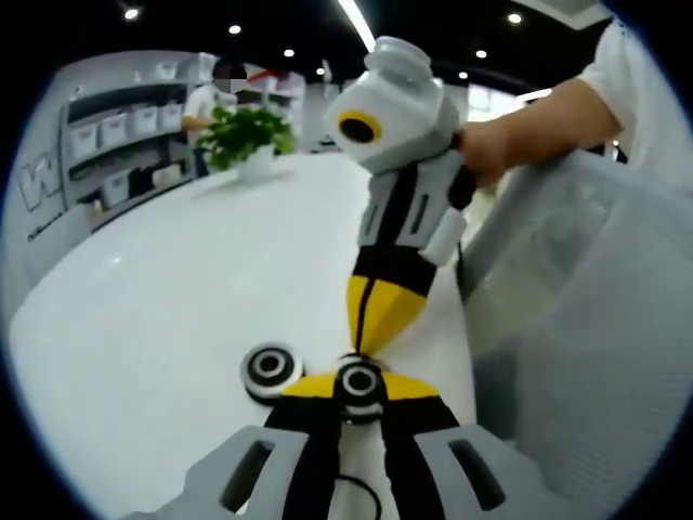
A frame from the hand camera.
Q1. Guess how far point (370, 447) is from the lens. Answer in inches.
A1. about 3.9 inches

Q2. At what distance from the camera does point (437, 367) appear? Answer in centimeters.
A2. about 14.7 centimeters

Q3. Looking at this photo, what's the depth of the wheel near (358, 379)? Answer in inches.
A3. about 4.8 inches

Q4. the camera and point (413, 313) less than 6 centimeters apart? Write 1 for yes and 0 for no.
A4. 0

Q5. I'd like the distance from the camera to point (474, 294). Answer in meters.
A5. about 0.228 meters

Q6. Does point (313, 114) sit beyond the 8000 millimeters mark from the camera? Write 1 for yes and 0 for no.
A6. 0

